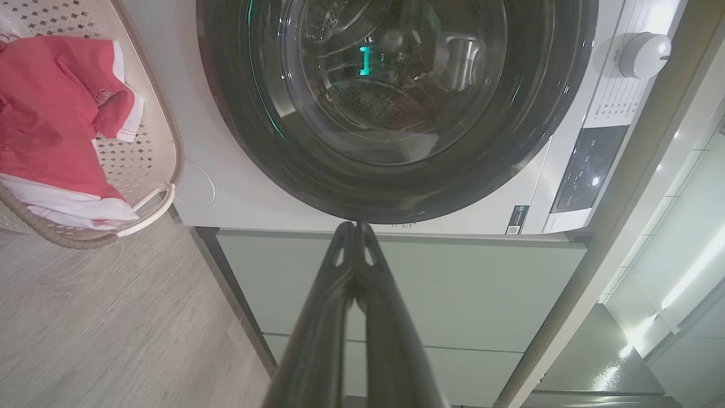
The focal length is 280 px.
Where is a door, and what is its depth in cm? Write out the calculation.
Pixel: (561, 114)
Endpoints: (220, 112), (566, 112)
Span in the image = 566 - 220 = 346 px
True span: about 48.1 cm
Depth = focal length * true span / span in the image = 280 * 48.1 / 346 = 38.9 cm
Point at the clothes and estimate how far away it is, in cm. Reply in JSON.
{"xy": [57, 114], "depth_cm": 28.5}
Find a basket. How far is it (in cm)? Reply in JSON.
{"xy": [165, 165], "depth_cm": 44.2}
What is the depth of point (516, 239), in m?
0.56
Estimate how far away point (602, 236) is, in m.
0.53
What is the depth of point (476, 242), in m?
0.57
